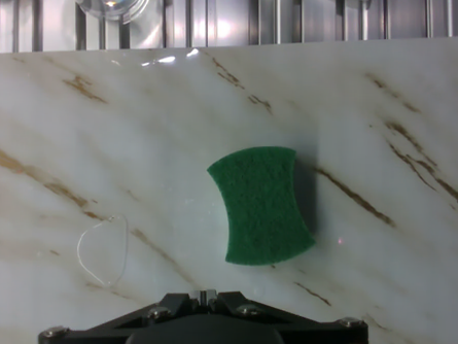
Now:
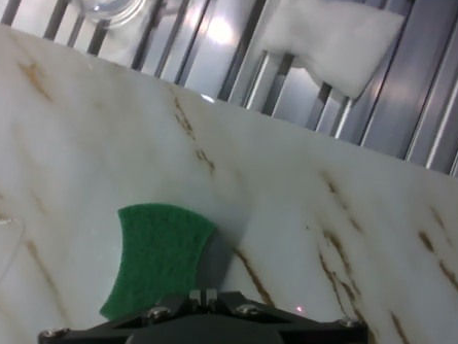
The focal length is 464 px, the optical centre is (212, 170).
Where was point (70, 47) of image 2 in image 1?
[103, 50]
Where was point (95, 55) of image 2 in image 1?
[127, 48]
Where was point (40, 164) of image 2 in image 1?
[117, 160]
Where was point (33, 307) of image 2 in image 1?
[160, 286]
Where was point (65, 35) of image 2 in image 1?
[94, 41]
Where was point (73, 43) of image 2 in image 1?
[104, 45]
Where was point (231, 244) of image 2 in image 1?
[310, 165]
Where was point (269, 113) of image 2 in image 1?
[299, 40]
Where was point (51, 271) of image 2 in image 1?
[164, 249]
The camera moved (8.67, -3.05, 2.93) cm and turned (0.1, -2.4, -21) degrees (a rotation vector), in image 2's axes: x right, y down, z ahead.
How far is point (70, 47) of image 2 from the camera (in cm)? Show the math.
In image 1: (103, 50)
Lens distortion: small
Without the rotation = (103, 50) rotated by (-0.1, 2.4, 21) degrees = (172, 24)
Parallax in x = 172 - 70 = 102 px
Pixels from centre = 172 - 212 = -40 px
Depth = (focal length * move right - pixels from centre * move ahead) / parallax = (464 * 8.67 - (-40) * 2.93) / 102 = (4022.88 - (-117.2)) / 102 = 4140.08 / 102 = 40.6 cm
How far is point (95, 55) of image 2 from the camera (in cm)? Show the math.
In image 1: (127, 48)
Lens distortion: small
Without the rotation = (127, 48) rotated by (-0.1, 2.4, 21) degrees = (195, 31)
Parallax in x = 195 - 95 = 100 px
Pixels from centre = 195 - 212 = -17 px
Depth = (focal length * move right - pixels from centre * move ahead) / parallax = (464 * 8.67 - (-17) * 2.93) / 100 = (4022.88 - (-49.81)) / 100 = 4072.69 / 100 = 40.7 cm
